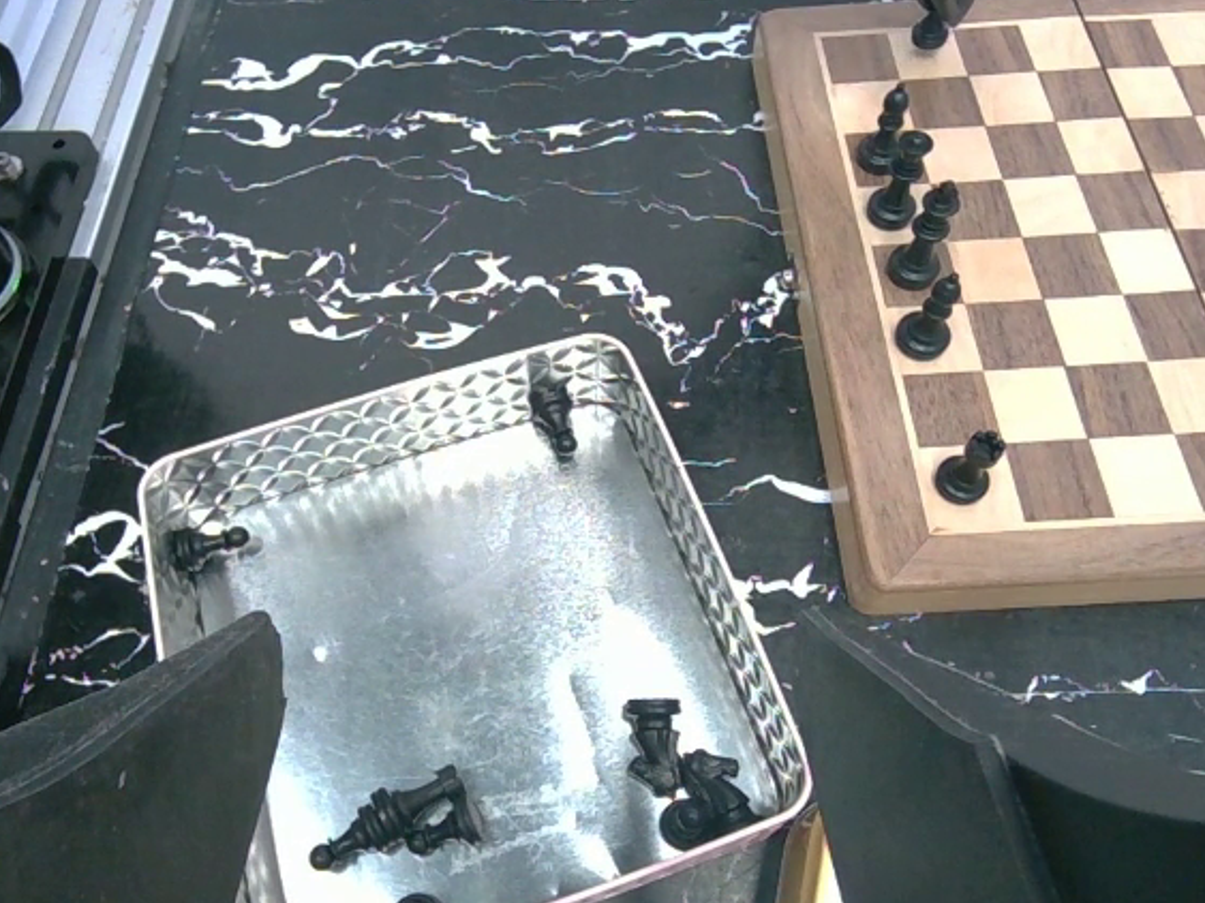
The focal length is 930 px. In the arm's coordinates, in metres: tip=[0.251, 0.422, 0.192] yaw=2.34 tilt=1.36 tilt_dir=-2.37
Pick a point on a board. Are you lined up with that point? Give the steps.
Board: pixel (1195, 138)
Going straight down, the gripper lands at: (550, 814)
Gap right in the picture ≈ 0.271 m
Gap up in the picture ≈ 0.260 m
Picture right, in the arm's axes = (cos(yaw), sin(yaw)) = (cos(2.34), sin(2.34)) = (-0.696, 0.718)
Picture up, in the arm's axes = (-sin(yaw), cos(yaw)) = (-0.718, -0.696)
Move = gap right × picture right + gap up × picture up = 0.271 × (-0.696, 0.718) + 0.260 × (-0.718, -0.696) = (-0.375, 0.014) m
Target = tip + move = (0.251, 0.422) + (-0.375, 0.014) = (-0.124, 0.436) m
Distance to move = √((-0.375)² + 0.014²) = 0.375 m
Lined up (within 0.02 m)? 0.375 ≥ 0.02, so no
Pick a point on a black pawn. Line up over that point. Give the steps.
Black pawn: pixel (962, 478)
Going straight down, the gripper lands at: (550, 814)
Gap right in the picture ≈ 0.140 m
Gap up in the picture ≈ 0.101 m
Picture right, in the arm's axes = (cos(yaw), sin(yaw)) = (cos(2.34), sin(2.34)) = (-0.696, 0.718)
Picture up, in the arm's axes = (-sin(yaw), cos(yaw)) = (-0.718, -0.696)
Move = gap right × picture right + gap up × picture up = 0.140 × (-0.696, 0.718) + 0.101 × (-0.718, -0.696) = (-0.170, 0.030) m
Target = tip + move = (0.251, 0.422) + (-0.170, 0.030) = (0.081, 0.452) m
Distance to move = √((-0.170)² + 0.030²) = 0.173 m
Lined up to begin with (within 0.02 m)? 0.173 ≥ 0.02, so no
